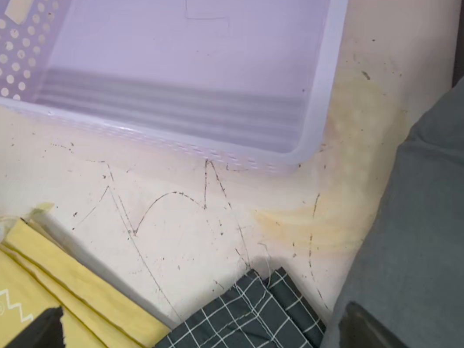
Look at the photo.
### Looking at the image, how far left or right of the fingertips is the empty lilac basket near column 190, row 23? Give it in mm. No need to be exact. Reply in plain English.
About 11 mm to the left, I think.

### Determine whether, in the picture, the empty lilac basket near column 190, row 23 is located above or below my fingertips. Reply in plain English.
The empty lilac basket near column 190, row 23 appears above the fingertips in the picture.

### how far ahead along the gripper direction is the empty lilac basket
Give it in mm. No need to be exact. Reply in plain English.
Roughly 288 mm ahead of the tips.

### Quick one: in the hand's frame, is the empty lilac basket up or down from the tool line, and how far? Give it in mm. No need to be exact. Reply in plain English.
Roughly 63 mm up.

